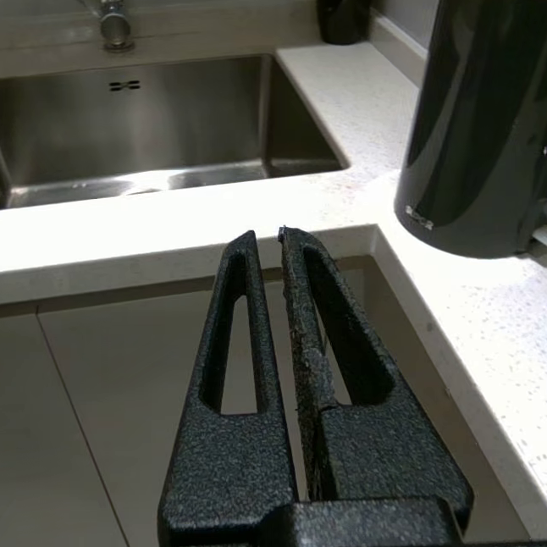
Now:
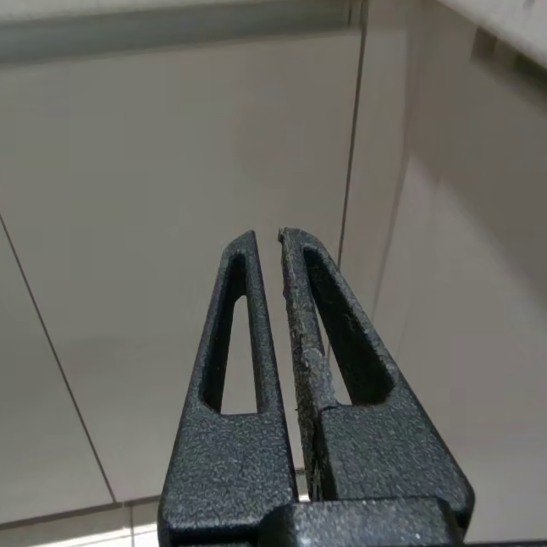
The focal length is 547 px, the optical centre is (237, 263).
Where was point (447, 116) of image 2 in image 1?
[391, 338]
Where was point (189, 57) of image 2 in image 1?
[208, 297]
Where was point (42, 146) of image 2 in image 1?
[101, 349]
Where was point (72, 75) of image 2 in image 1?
[125, 311]
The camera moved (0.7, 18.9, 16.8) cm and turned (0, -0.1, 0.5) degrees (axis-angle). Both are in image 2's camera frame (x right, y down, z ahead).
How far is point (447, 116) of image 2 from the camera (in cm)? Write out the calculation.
Same point in image 1: (391, 338)
Lens distortion: small
With the camera's turn undone = (391, 338) rotated by (0, 0.1, -0.5) degrees = (393, 337)
Parallax in y = 337 - 116 = 221 px
Pixels from centre = 337 - 263 = 74 px
Depth = (focal length · move down - pixels from centre · move ahead) / parallax = (547 · 18.9 - 74 · 16.8) / 221 = (10338.3 - 1243.2) / 221 = 9095.1 / 221 = 41.2 cm
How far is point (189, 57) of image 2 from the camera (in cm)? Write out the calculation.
Same point in image 1: (208, 297)
Lens distortion: small
With the camera's turn undone = (208, 297) rotated by (0, 0.1, -0.5) degrees = (209, 297)
Parallax in y = 297 - 57 = 240 px
Pixels from centre = 297 - 263 = 34 px
Depth = (focal length · move down - pixels from centre · move ahead) / parallax = (547 · 18.9 - 34 · 16.8) / 240 = (10338.3 - 571.2) / 240 = 9767.1 / 240 = 40.7 cm
